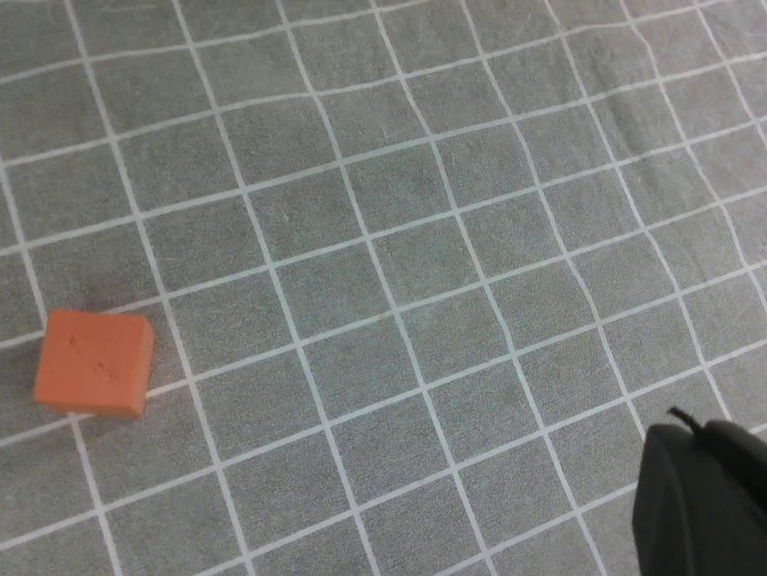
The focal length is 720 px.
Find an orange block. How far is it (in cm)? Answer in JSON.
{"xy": [96, 350], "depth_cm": 27.3}
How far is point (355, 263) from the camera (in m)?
0.341
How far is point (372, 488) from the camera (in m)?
0.317
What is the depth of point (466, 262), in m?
0.355
